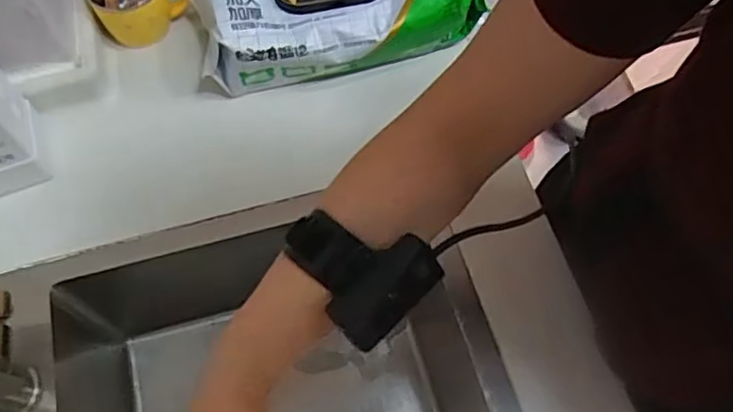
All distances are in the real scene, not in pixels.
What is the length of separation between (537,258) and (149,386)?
452 millimetres

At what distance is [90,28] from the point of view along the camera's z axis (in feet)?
2.16

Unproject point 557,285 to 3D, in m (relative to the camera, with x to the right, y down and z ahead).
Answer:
(0.166, 0.069, 0.580)

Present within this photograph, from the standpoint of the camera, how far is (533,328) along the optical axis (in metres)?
0.58

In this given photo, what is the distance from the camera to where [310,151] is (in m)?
0.69

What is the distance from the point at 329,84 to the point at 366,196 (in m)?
0.31

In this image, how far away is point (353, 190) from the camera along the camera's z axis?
400 mm

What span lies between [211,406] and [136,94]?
39.9cm

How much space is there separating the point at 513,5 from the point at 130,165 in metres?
0.45

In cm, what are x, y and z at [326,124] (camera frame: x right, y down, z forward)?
(-4.4, -8.9, 69.2)

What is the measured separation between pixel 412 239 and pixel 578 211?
0.662ft

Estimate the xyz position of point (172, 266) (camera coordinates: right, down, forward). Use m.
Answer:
(-0.189, 0.059, 0.615)

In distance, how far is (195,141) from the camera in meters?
0.67

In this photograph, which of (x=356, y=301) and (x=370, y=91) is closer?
(x=356, y=301)

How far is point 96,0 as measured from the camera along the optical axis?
656 millimetres

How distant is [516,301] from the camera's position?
583mm

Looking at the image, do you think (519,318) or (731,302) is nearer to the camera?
(731,302)

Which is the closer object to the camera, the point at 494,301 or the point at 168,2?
the point at 494,301

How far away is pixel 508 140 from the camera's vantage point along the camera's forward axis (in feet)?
1.24

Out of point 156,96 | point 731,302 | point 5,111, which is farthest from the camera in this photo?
point 156,96

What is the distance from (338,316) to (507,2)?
0.20 meters

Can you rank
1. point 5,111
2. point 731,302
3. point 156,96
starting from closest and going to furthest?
point 731,302 → point 5,111 → point 156,96

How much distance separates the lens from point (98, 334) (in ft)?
2.27
